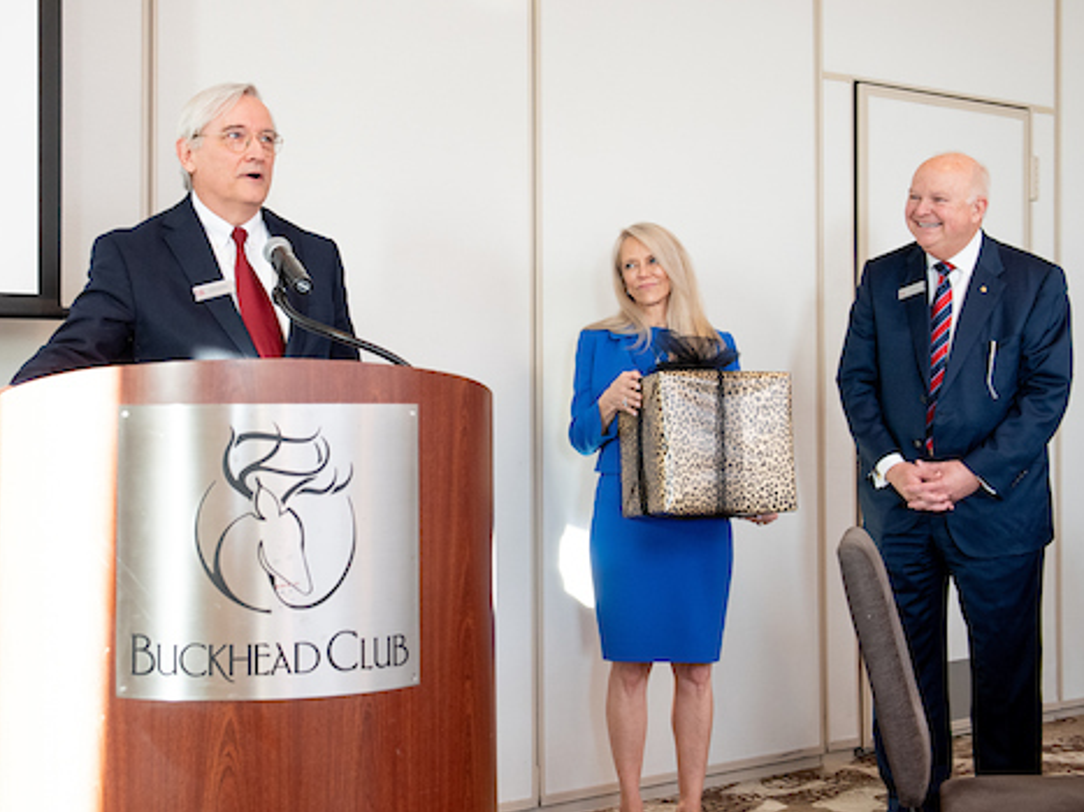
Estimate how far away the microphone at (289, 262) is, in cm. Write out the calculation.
Opposite edges: (271, 236), (306, 294)
Actual span across the line of sight ≈ 11.0 cm
Span in the image = √((306 − 271)² + (294 − 236)²) = 68 px
Focal length ≈ 1220 px
Distance from the camera = focal length × actual span ÷ span in the image = 1220 × 11.0 ÷ 68 = 197.4 cm
